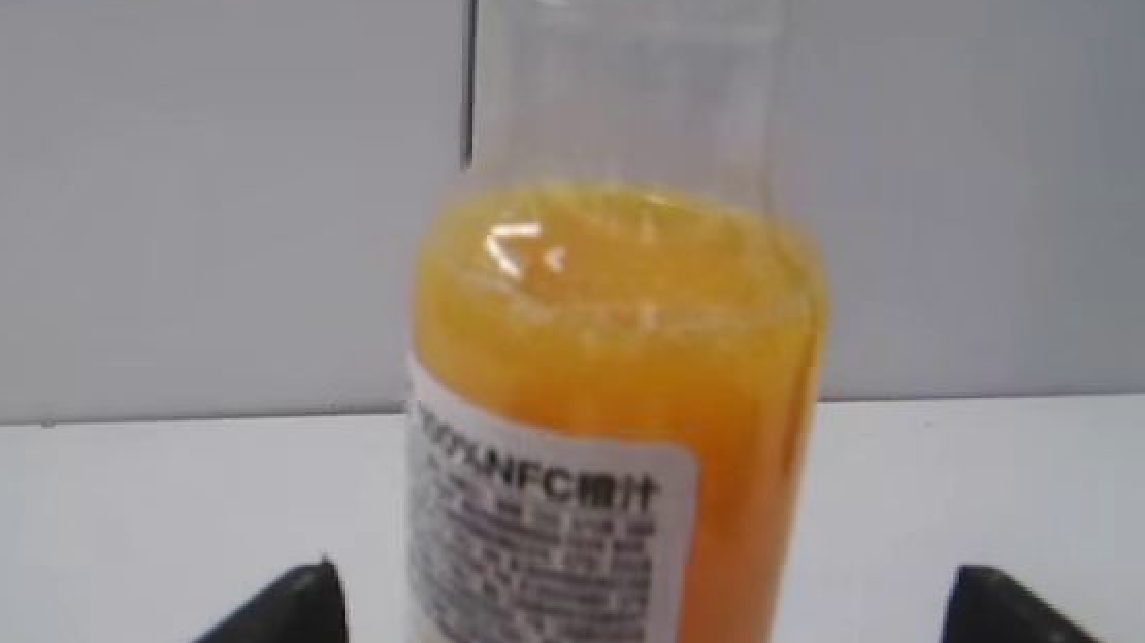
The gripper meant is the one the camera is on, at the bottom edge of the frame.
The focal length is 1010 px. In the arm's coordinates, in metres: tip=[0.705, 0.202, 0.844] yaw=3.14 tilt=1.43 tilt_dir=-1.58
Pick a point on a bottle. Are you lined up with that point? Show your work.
Bottle: at (609, 524)
Spot straight below the gripper: (638, 633)
Error right in the picture ≈ -0.004 m
Error up in the picture ≈ -0.004 m
Picture right, in the arm's axes = (cos(yaw), sin(yaw)) = (cos(3.14), sin(3.14)) = (-1.000, 0.002)
Picture up, in the arm's axes = (-sin(yaw), cos(yaw)) = (-0.002, -1.000)
Move = error right × picture right + error up × picture up = -0.004 × (-1.000, 0.002) + (-0.004) × (-0.002, -1.000) = (0.004, 0.004) m
New position = tip + move = (0.705, 0.202) + (0.004, 0.004) = (0.709, 0.206) m
Distance to move = √(0.004² + 0.004²) = 0.006 m
Lined up (within 0.02 m)? 0.006 < 0.02, so yes
